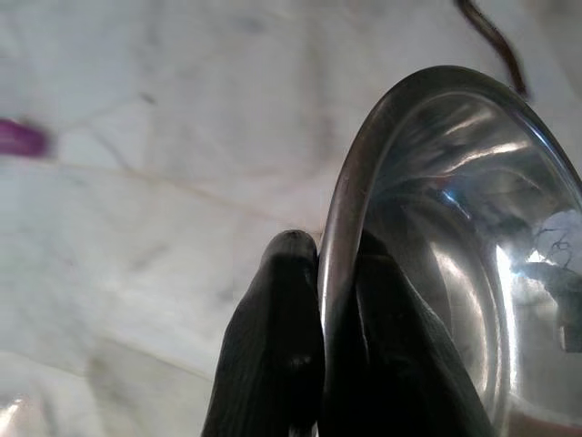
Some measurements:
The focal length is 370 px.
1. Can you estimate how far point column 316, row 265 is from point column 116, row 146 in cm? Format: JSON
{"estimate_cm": 86.1}
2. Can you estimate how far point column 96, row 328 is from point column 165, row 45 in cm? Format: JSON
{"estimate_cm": 63.8}
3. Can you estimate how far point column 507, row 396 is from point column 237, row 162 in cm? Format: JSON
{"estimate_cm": 69.7}
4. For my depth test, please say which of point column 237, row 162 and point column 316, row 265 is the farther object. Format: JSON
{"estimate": "point column 237, row 162"}
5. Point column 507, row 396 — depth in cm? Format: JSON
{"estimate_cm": 15.9}
